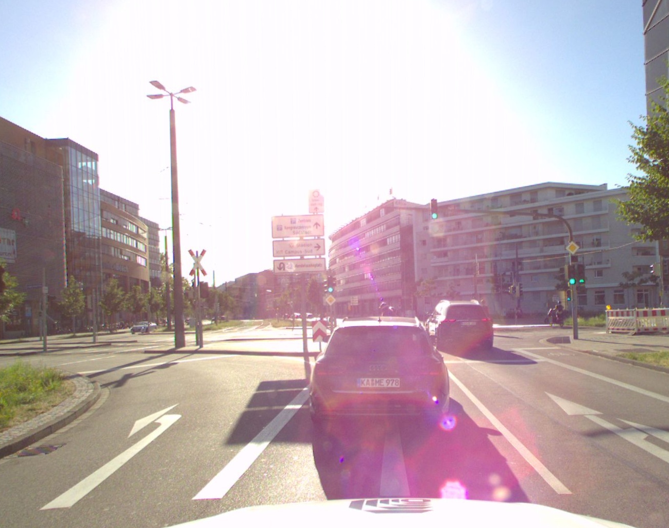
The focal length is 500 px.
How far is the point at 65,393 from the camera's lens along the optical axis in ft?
33.8

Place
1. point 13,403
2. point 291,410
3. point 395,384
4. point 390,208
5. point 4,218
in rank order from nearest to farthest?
point 395,384 → point 291,410 → point 13,403 → point 390,208 → point 4,218

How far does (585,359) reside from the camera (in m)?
13.1

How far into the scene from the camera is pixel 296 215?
757 inches

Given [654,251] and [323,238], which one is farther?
[654,251]

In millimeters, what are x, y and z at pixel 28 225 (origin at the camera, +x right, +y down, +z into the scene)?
(-38223, -4511, 68195)

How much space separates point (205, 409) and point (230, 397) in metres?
1.04

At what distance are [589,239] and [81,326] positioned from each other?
80.7m

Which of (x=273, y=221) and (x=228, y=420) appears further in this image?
(x=273, y=221)

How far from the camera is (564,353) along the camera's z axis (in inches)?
587

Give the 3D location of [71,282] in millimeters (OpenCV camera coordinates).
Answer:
(-30909, 2476, 63052)

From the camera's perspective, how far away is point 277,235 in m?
19.2

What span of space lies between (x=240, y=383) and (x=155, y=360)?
9064 millimetres

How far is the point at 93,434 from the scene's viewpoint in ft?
23.3

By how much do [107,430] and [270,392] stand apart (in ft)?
9.79

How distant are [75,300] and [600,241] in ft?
239

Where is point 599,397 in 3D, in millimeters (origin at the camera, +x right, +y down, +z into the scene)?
(4483, 2206, 7831)

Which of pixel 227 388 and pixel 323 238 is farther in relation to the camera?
pixel 323 238

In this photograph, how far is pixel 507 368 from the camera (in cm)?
1170

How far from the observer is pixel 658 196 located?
1064 cm

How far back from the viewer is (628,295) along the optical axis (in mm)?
71819

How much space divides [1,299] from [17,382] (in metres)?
44.3

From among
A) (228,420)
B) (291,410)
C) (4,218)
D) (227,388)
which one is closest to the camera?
(228,420)
